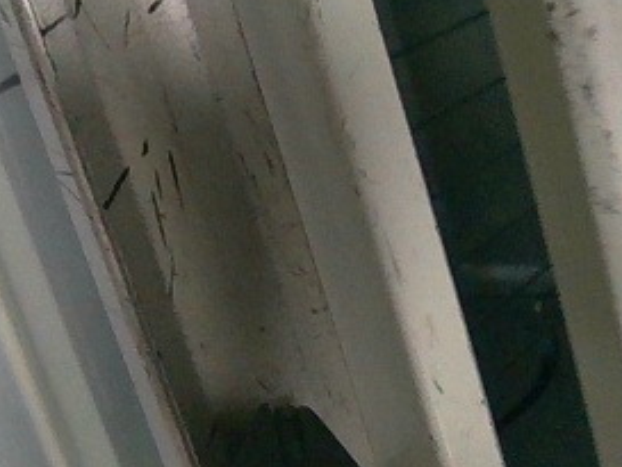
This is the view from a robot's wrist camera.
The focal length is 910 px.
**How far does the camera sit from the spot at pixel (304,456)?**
8.7 cm

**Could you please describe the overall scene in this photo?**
The photo is a tilted, somewhat blurry close-up of pale, off-white panels or frame pieces running diagonally across the view. A dark gap opens between them on the right, and a dark, ridged object, possibly part of the gripper, pokes in at the bottom.

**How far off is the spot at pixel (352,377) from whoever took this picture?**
10.8 cm

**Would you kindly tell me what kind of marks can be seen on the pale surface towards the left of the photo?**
It has dark, thin scratches or scuff marks, along with some small specks.

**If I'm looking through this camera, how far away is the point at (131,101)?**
9.4 cm

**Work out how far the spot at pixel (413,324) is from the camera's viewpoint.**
10.3 cm

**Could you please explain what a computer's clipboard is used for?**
It temporarily holds text, images or files that you have copied or cut so that you can paste them elsewhere.

